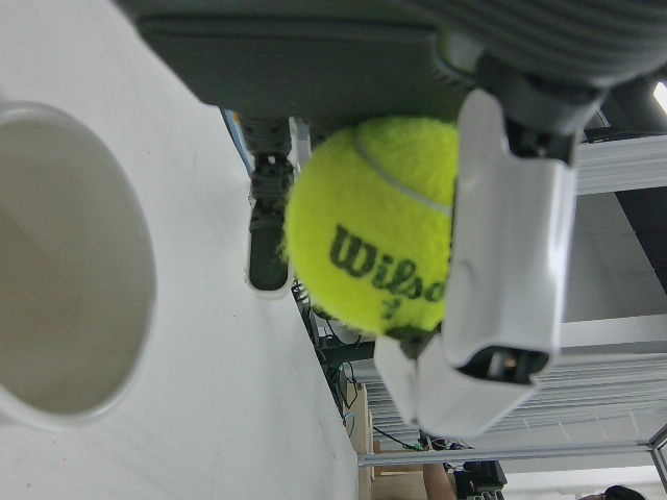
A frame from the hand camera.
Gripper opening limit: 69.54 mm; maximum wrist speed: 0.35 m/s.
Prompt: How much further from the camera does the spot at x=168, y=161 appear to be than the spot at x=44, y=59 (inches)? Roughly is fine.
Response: 6 in

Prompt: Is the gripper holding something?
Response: Yes, the gripper has an object between its fingers.

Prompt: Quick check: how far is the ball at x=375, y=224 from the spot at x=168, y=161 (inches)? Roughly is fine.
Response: 14 in

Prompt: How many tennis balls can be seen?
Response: There is one tennis ball.

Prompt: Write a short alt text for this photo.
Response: A robot gripper holds a yellow-green Wilson tennis ball near a white cup on a white surface.

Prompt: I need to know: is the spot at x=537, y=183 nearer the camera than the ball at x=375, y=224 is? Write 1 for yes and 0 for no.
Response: 1

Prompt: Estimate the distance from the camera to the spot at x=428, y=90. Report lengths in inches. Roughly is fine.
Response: 4 in

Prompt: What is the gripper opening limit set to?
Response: 69.54 mm

